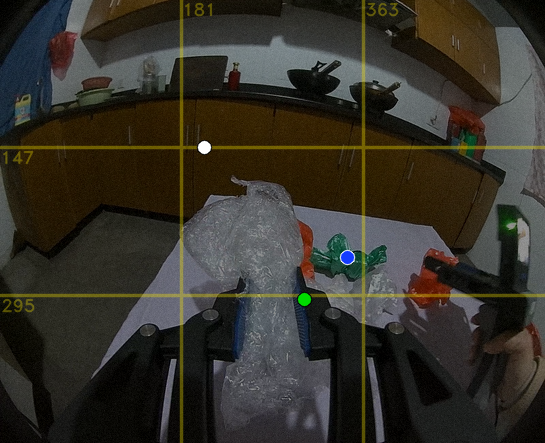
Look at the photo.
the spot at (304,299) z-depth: 8.9 cm
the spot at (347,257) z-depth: 27.8 cm
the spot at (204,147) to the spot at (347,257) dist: 91.1 cm
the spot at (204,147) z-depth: 95.8 cm
